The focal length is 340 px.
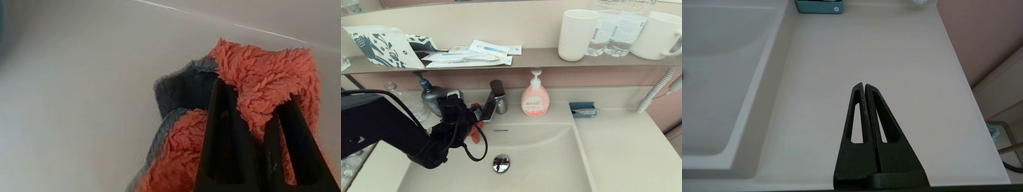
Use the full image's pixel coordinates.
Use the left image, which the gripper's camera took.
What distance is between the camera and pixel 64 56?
0.597 feet

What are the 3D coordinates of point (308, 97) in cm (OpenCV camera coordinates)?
(5.0, 0.0, 11.7)

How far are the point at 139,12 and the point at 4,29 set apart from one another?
0.068 metres

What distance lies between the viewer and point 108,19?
0.191m

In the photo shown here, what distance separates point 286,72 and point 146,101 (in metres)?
0.079

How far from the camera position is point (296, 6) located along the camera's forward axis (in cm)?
16.7

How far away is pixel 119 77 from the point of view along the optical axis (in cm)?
17.8

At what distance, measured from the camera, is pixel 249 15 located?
17.9 cm

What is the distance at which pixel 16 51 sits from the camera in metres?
0.181

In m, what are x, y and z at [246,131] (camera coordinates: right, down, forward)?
(0.023, 0.011, 0.101)

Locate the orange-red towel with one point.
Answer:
(268, 71)

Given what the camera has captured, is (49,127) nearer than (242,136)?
No

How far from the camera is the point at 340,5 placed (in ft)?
0.525

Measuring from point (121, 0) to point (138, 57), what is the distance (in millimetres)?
35

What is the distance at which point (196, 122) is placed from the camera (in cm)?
12.3

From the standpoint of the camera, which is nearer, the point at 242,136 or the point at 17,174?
the point at 242,136
